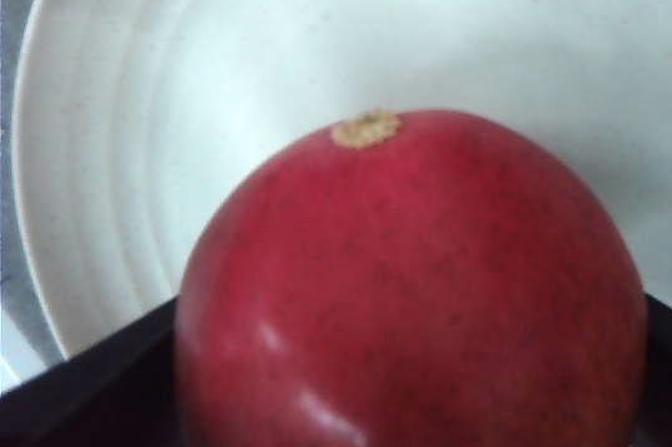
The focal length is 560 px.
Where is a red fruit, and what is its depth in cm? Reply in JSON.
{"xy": [419, 289], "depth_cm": 6.6}
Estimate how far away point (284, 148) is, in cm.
8.7
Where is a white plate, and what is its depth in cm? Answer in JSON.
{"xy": [237, 3], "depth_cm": 13.3}
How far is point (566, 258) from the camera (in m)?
0.071
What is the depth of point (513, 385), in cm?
6.3
